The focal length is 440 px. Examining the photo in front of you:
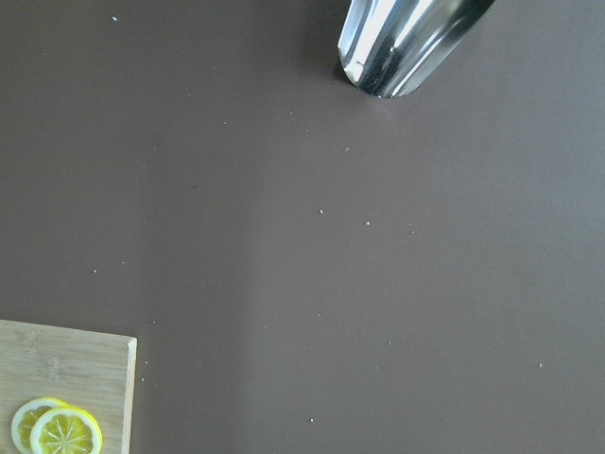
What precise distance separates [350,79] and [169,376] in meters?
0.292

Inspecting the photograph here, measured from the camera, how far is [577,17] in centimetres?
34.3

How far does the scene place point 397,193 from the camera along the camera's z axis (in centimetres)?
35.9

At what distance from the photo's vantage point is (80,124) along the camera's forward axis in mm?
358

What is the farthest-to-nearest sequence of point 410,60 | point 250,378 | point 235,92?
point 250,378 > point 235,92 > point 410,60

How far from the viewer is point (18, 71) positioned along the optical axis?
35.4cm

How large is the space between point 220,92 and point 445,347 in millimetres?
284

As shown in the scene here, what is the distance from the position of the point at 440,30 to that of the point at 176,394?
1.189 feet

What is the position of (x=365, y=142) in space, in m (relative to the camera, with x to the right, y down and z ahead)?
(0.050, -0.068, 0.356)

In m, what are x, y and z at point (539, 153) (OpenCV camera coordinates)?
(0.191, -0.058, 0.354)

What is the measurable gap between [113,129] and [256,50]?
0.436 feet

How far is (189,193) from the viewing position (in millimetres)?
362

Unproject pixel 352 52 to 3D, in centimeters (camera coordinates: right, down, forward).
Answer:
(3.7, -13.1, 33.0)

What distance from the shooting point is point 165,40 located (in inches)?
13.78

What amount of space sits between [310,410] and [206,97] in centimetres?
27.9

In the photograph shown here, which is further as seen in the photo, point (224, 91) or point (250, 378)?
point (250, 378)

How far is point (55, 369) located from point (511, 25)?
0.472m

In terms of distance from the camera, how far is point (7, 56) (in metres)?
0.353

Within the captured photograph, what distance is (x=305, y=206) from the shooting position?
362 mm

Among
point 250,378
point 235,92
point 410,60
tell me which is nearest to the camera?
point 410,60

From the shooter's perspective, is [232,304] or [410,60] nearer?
[410,60]

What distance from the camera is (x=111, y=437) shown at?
379 millimetres
